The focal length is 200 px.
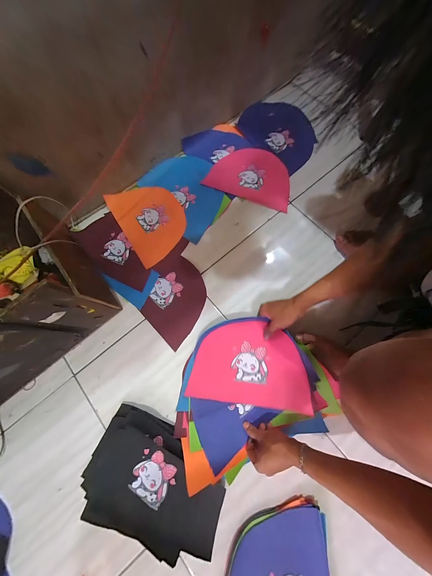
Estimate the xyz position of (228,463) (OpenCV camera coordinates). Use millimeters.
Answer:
(27, 371, 423)

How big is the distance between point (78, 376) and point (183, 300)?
0.32m

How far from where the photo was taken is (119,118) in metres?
0.51

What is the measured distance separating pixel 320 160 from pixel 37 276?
0.89 meters

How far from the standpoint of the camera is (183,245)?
58.1 centimetres

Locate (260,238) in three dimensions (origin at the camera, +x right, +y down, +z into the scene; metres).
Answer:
(0.134, -0.148, 0.596)

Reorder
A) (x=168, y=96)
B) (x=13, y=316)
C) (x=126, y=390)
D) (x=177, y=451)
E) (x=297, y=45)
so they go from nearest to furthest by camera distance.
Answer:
1. (x=13, y=316)
2. (x=177, y=451)
3. (x=126, y=390)
4. (x=168, y=96)
5. (x=297, y=45)

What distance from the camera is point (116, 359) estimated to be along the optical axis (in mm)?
507

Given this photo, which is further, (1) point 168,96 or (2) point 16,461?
(1) point 168,96

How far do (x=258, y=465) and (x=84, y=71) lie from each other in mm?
861

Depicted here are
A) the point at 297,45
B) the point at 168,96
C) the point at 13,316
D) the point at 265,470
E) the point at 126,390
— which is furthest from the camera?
the point at 297,45

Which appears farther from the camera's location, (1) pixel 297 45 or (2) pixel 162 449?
(1) pixel 297 45

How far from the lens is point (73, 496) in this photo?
1.413ft

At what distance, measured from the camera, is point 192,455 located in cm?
42.5

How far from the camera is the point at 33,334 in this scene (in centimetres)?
39.9

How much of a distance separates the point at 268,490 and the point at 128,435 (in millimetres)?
328

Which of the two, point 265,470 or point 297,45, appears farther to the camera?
point 297,45

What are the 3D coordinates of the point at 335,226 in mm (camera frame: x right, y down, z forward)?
(346, -178, 579)

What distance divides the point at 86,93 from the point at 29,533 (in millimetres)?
968

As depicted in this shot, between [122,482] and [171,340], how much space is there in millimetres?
307

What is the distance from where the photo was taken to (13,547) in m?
0.41

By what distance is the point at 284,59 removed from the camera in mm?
668

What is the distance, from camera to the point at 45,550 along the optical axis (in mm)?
411
